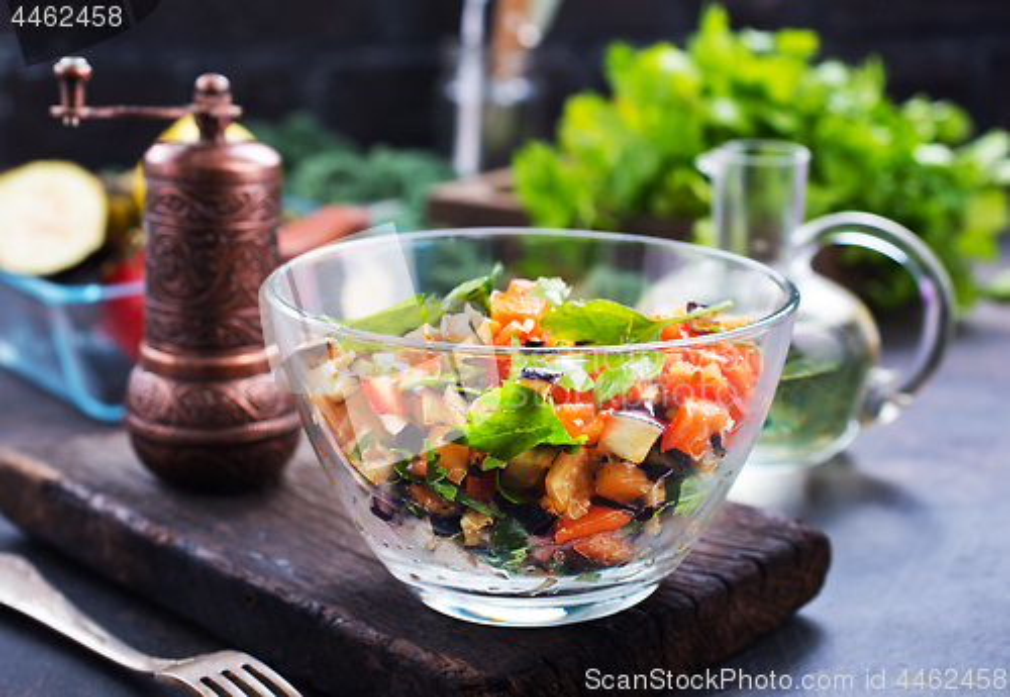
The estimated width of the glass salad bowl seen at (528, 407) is 14 centimeters.
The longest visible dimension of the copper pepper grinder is 15 centimeters.
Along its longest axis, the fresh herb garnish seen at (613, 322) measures 6 centimeters.
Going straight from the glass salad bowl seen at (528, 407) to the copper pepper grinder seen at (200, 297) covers 18 centimeters.
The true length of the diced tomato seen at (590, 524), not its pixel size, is 2 centimeters.
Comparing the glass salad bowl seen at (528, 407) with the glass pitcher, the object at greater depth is the glass pitcher.
